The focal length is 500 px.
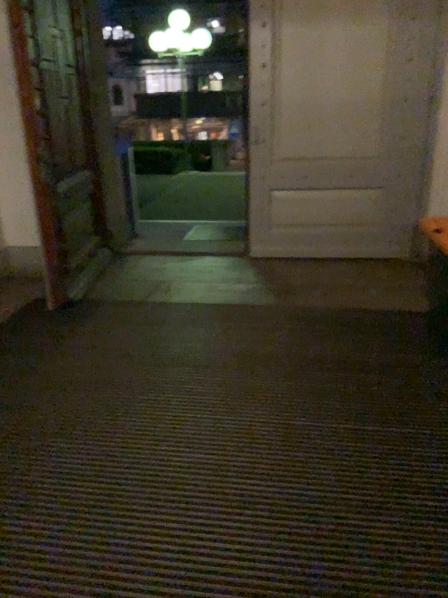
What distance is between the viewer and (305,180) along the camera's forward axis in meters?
4.55

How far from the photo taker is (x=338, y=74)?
422 cm

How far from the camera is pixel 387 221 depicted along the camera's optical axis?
454 cm

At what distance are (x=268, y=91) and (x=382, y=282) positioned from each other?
191 cm

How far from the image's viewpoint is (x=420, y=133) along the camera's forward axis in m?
4.17

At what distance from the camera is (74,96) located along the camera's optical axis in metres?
4.42

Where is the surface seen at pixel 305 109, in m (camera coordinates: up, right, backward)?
(1.58, 0.72, -4.35)

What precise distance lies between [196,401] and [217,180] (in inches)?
110

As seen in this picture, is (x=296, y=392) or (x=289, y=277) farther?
(x=289, y=277)

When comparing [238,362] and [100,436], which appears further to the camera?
[238,362]

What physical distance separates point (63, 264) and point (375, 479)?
302 cm

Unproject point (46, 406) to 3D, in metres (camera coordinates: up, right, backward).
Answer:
(-0.57, -0.88, -2.49)

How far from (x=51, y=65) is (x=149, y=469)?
318cm

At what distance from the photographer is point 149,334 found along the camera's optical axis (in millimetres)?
3260

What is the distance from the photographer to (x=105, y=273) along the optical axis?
4.36 meters

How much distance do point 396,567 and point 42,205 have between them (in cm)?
301

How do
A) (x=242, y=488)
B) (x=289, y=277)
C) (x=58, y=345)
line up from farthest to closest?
(x=289, y=277), (x=58, y=345), (x=242, y=488)

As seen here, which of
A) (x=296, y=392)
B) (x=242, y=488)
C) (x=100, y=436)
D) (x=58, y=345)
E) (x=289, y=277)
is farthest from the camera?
(x=289, y=277)

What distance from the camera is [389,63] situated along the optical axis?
412cm

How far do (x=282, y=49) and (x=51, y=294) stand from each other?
2.76 metres

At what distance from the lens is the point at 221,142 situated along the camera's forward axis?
4723 mm

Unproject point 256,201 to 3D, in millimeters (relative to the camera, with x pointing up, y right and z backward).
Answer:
(849, 312, -4648)

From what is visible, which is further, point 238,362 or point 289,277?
point 289,277
